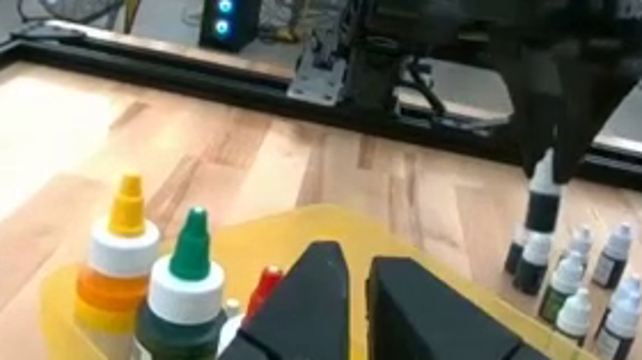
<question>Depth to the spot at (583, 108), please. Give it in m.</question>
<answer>0.433 meters</answer>
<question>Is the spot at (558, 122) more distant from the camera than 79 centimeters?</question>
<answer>No</answer>
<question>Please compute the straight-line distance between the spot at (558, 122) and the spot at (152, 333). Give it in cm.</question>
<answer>27.6 centimeters</answer>
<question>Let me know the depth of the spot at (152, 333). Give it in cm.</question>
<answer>29.2 centimeters</answer>
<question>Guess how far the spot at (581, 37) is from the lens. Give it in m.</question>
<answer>0.406 meters</answer>
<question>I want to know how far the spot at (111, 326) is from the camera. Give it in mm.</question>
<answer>311 millimeters</answer>
